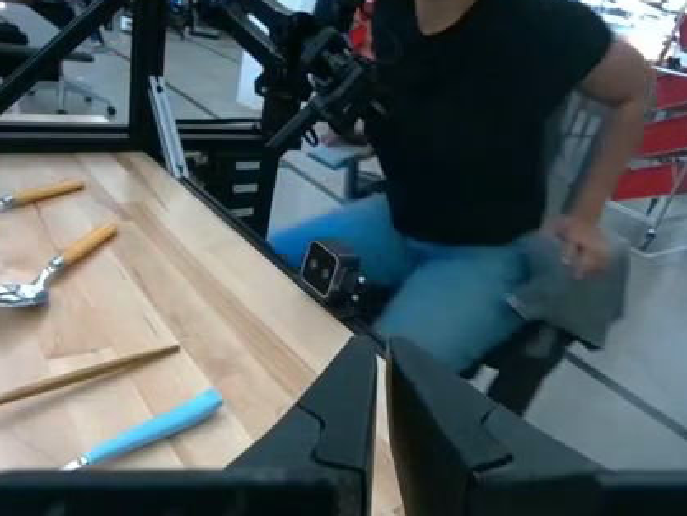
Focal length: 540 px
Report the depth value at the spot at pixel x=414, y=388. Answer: 81 mm
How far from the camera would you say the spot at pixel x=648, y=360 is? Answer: 2070 mm
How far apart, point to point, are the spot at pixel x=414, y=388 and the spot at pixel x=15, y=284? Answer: 441 mm
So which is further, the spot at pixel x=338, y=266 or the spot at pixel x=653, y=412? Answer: the spot at pixel x=653, y=412
